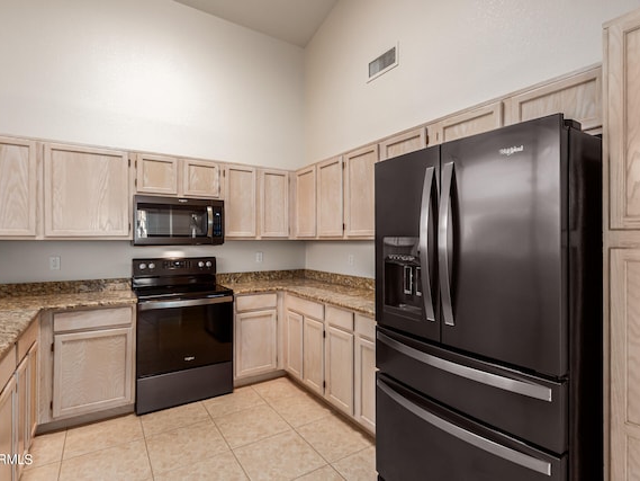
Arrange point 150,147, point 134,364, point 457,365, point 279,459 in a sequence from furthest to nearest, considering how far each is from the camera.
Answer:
point 150,147
point 134,364
point 279,459
point 457,365

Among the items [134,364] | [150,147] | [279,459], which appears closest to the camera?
[279,459]

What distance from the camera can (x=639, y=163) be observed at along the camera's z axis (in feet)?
3.89

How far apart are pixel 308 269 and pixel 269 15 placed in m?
2.92

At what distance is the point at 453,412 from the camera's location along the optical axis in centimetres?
155

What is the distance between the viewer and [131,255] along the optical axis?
11.1 ft

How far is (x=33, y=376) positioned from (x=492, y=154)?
3.03 m

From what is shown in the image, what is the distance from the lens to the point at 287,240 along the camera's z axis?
4228 millimetres

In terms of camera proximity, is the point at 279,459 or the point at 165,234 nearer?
the point at 279,459

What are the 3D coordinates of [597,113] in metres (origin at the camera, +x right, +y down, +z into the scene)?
(1.27, -0.58, 1.61)

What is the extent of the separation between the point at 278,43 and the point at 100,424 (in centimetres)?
434

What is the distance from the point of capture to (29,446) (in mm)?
2252

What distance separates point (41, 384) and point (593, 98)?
150 inches

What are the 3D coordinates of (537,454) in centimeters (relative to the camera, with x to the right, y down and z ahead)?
(79, 78, 128)

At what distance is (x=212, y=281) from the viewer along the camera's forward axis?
3721mm

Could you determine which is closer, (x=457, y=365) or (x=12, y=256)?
(x=457, y=365)

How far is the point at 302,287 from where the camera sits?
3.58 meters

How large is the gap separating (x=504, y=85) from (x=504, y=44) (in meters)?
0.25

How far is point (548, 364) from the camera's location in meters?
1.24

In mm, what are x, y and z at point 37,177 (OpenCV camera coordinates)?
(-2230, -497, 2708)

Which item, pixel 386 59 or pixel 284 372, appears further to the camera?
pixel 284 372

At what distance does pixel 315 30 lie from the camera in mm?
4156

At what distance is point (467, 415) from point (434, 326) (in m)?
0.38
